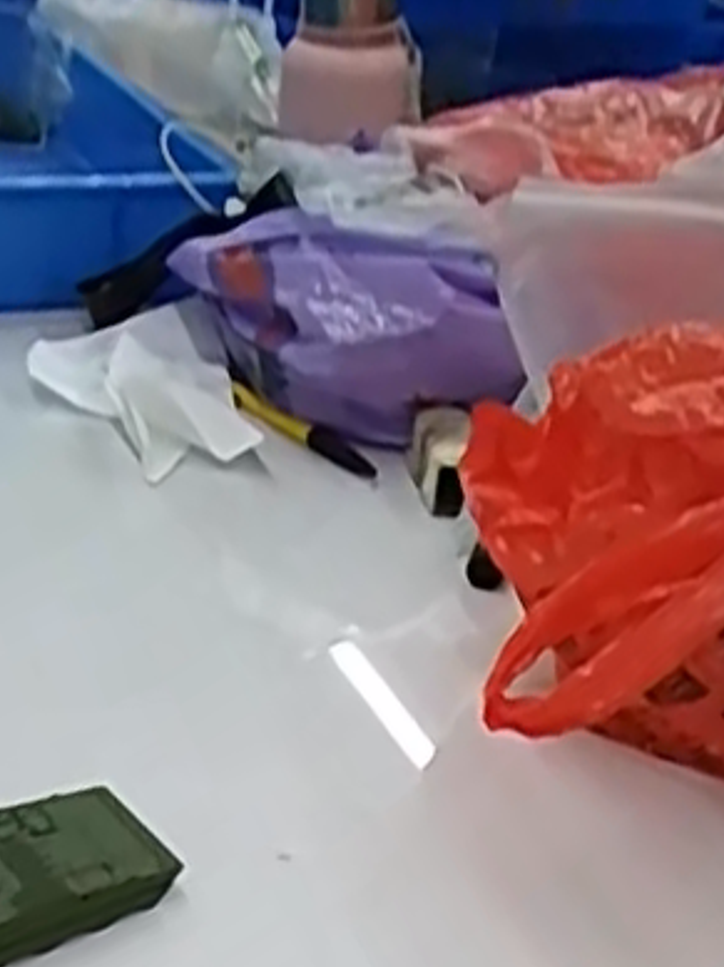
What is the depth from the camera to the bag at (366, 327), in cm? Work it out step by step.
Edge pixels: (168, 265), (517, 350)
Real size parallel to the image plane ≈ 17.2 cm
Size in the image = √((517 − 168)² + (350 − 265)²) = 359 px
Focal length ≈ 1460 px
Distance from the camera = focal length × real size / size in the image = 1460 × 17.2 / 359 = 69.9 cm
